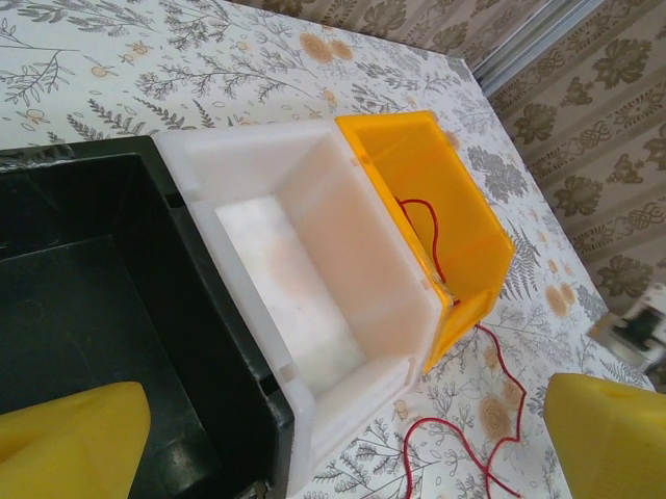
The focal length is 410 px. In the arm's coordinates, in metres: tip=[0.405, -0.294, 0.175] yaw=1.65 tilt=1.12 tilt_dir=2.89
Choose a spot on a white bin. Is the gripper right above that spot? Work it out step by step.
White bin: pixel (336, 300)
Spot straight below the gripper: (172, 456)
Error right in the picture ≈ 0.093 m
Error up in the picture ≈ 0.106 m
Picture right, in the arm's axes = (cos(yaw), sin(yaw)) = (cos(1.65), sin(1.65)) = (-0.079, 0.997)
Picture up, in the arm's axes = (-sin(yaw), cos(yaw)) = (-0.997, -0.079)
Move = error right × picture right + error up × picture up = 0.093 × (-0.079, 0.997) + 0.106 × (-0.997, -0.079) = (-0.113, 0.084) m
Target = tip + move = (0.405, -0.294) + (-0.113, 0.084) = (0.292, -0.210) m
Length of the move = √((-0.113)² + 0.084²) = 0.141 m
Lined up (within 0.02 m)? 0.141 ≥ 0.02, so no
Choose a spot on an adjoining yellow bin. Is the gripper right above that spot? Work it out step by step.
Adjoining yellow bin: pixel (410, 161)
Spot straight below the gripper: (172, 456)
Error right in the picture ≈ 0.141 m
Error up in the picture ≈ 0.236 m
Picture right, in the arm's axes = (cos(yaw), sin(yaw)) = (cos(1.65), sin(1.65)) = (-0.079, 0.997)
Picture up, in the arm's axes = (-sin(yaw), cos(yaw)) = (-0.997, -0.079)
Move = error right × picture right + error up × picture up = 0.141 × (-0.079, 0.997) + 0.236 × (-0.997, -0.079) = (-0.246, 0.122) m
Target = tip + move = (0.405, -0.294) + (-0.246, 0.122) = (0.159, -0.172) m
Length of the move = √((-0.246)² + 0.122²) = 0.275 m
Lined up (within 0.02 m)? 0.275 ≥ 0.02, so no
